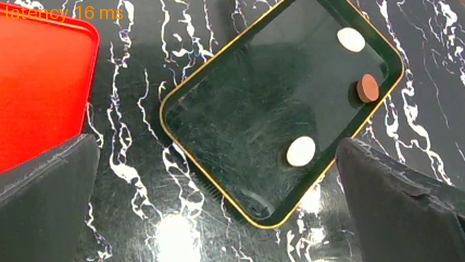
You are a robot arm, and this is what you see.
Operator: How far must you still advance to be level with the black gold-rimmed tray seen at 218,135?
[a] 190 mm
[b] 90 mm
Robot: a
